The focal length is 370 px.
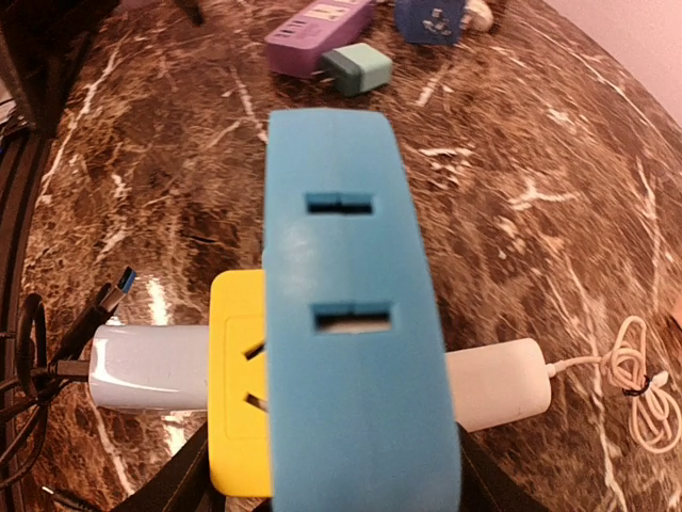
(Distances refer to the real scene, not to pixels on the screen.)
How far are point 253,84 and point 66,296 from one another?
220 mm

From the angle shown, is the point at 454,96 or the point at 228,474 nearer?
the point at 228,474

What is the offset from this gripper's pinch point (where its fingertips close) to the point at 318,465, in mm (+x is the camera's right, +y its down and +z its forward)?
(-2, -22, -47)

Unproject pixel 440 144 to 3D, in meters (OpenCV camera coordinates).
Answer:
(0.080, -0.082, 0.249)

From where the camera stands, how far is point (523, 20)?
38.4 cm

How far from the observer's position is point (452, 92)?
0.927 ft

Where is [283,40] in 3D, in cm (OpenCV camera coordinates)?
(-3.9, -18.2, 26.8)

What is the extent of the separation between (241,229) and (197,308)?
54 millimetres

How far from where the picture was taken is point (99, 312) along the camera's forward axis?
0.102 m

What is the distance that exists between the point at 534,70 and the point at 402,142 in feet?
0.701

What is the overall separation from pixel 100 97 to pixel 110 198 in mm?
149

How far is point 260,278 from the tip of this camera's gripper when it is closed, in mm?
50

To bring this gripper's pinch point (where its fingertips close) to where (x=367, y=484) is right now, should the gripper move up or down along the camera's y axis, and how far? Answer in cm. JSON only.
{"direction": "up", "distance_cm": 1.9}

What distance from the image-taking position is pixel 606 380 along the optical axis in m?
0.166

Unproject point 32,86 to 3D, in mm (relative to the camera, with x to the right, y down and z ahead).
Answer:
(-128, -73, 108)

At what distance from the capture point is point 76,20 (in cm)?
13.9

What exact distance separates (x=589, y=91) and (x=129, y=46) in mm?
531

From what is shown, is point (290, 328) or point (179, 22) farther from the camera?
point (179, 22)

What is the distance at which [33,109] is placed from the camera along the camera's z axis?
10.6 centimetres

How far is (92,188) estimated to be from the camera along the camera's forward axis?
0.754 feet

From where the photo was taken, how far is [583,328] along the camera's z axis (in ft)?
0.598

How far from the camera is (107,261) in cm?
20.1

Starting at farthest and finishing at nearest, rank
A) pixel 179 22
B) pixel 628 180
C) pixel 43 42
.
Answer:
pixel 179 22 > pixel 628 180 > pixel 43 42

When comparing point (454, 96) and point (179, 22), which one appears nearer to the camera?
point (454, 96)

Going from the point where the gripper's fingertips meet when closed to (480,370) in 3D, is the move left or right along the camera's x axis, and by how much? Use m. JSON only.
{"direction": "right", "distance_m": 0.045}

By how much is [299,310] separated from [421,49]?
351 mm

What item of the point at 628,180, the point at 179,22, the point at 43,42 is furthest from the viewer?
the point at 179,22
